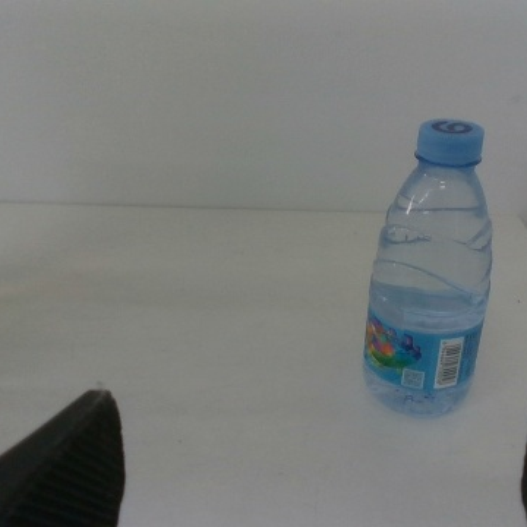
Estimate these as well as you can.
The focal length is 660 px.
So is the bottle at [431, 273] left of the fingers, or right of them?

right

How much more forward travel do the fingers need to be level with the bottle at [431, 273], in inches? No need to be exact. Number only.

9

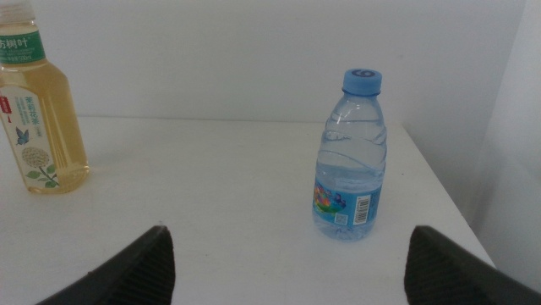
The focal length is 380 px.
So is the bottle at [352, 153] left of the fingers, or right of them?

right

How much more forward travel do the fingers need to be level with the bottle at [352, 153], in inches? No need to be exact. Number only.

9

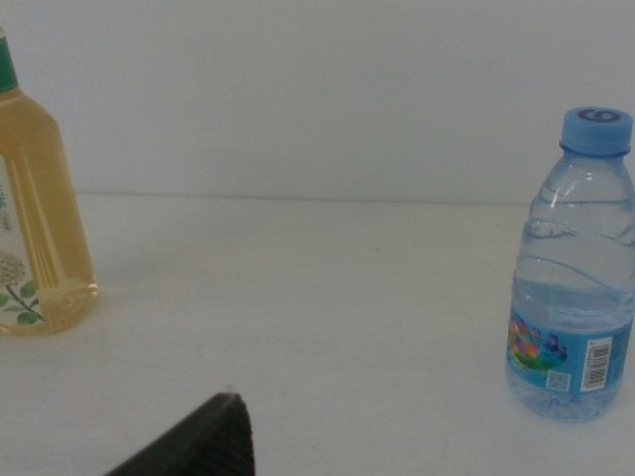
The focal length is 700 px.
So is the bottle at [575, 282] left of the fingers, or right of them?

right

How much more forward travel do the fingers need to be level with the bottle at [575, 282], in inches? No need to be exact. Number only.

9

